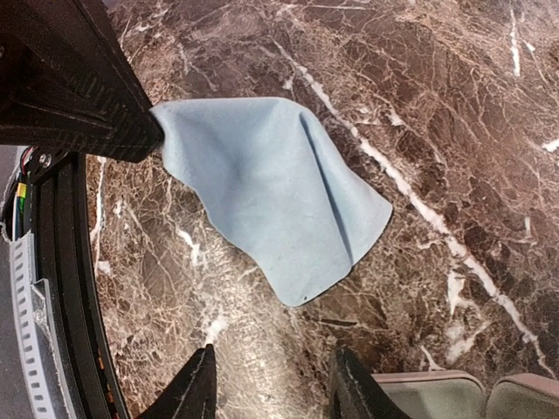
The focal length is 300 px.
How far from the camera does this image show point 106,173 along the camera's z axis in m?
0.205

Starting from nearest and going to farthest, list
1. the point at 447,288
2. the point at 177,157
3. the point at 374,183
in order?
the point at 177,157
the point at 447,288
the point at 374,183

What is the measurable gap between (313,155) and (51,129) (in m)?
0.106

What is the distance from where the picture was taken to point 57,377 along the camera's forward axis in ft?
0.540

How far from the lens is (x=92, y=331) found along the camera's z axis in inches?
6.78

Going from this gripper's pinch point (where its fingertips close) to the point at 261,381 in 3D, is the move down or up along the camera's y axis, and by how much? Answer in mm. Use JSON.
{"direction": "down", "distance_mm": 34}

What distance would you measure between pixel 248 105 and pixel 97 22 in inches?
2.67

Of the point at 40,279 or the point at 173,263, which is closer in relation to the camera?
the point at 173,263

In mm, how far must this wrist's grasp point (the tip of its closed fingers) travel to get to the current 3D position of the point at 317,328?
47

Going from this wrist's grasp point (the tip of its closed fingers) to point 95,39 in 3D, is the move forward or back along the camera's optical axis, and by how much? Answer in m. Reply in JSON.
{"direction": "back", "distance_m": 0.025}

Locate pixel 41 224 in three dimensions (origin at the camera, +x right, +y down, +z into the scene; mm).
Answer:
(-207, 13, 216)

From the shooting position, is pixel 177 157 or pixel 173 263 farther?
pixel 173 263

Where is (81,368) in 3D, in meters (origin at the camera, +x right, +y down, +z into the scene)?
(-0.136, 0.114, 0.164)

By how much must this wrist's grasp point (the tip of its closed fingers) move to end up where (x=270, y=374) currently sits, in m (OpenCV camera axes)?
(-0.001, 0.030, 0.041)

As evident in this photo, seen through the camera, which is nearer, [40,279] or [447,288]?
[447,288]

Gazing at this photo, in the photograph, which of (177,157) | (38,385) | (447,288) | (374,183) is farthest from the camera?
(38,385)

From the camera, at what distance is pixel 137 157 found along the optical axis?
0.317ft

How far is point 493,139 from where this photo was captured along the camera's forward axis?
5.29 inches

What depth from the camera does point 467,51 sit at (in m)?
0.153

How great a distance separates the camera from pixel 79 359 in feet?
0.548

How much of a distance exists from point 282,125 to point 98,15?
88 mm

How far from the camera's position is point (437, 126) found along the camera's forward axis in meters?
0.146

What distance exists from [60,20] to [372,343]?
169 millimetres

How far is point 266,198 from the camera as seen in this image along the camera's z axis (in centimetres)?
13.7

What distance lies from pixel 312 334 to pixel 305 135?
93mm

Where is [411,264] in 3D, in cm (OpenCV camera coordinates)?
(6.7, 2.6, 13.1)

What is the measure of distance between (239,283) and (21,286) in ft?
0.722
